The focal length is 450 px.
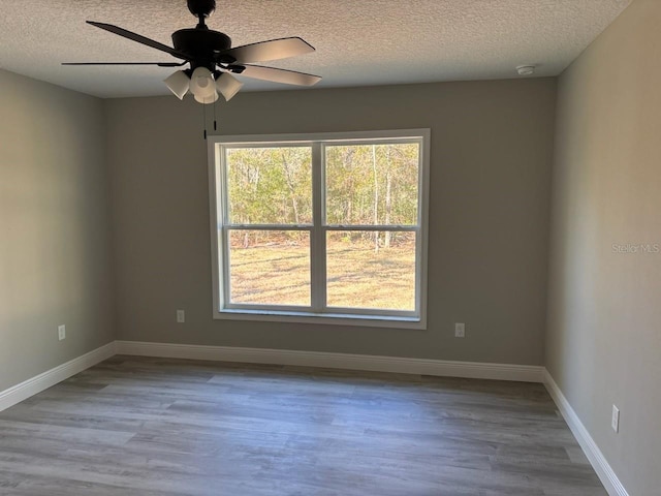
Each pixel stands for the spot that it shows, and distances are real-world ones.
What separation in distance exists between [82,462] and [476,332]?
114 inches

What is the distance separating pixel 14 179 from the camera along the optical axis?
10.6ft

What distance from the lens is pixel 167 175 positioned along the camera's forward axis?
13.3ft

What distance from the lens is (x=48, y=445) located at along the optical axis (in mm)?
2689

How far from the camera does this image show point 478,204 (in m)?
3.55

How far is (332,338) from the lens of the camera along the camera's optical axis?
154 inches

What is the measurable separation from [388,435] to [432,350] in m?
1.13

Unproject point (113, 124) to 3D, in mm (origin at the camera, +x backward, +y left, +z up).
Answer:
(-4105, 2005, 1138)

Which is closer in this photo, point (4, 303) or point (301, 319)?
point (4, 303)

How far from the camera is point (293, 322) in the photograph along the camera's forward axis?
13.1 ft

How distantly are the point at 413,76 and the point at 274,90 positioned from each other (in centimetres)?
117

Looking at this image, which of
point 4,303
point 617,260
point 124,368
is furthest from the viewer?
point 124,368

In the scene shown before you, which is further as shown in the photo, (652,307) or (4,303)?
(4,303)

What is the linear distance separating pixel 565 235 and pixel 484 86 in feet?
4.26

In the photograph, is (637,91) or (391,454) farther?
(391,454)

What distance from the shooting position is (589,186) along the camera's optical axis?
2.65 m

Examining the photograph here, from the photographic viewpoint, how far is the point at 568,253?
3.02 m

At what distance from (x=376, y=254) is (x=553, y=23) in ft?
6.94

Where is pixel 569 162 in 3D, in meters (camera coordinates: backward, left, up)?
(-3.03, -1.63, 0.58)

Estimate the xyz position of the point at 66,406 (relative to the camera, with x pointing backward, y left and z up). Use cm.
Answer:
(-321, 191, -115)

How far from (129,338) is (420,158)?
319cm

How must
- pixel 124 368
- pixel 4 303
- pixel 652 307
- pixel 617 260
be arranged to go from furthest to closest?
1. pixel 124 368
2. pixel 4 303
3. pixel 617 260
4. pixel 652 307

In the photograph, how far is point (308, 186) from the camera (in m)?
3.91
